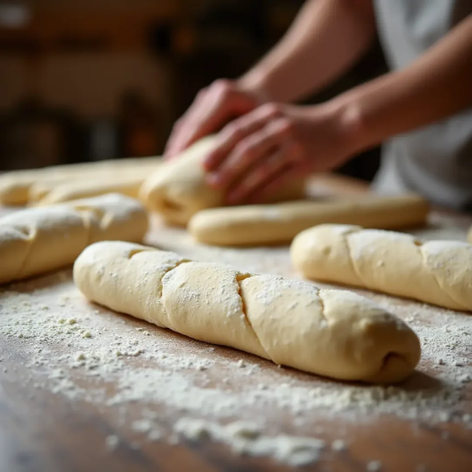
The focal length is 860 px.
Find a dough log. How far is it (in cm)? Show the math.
Location: (250, 312)
Edges: (76, 264), (418, 356)
Span in pixels = sqrt((418 - 76)**2 + (356 - 264)**2) = 354 px
Actual span ~ 24.0 cm
Distance = focal length * actual span / span in pixels = 860 * 24.0 / 354 = 58.3 cm
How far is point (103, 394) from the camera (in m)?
0.535
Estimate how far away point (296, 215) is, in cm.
83.2
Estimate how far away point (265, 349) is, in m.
0.567
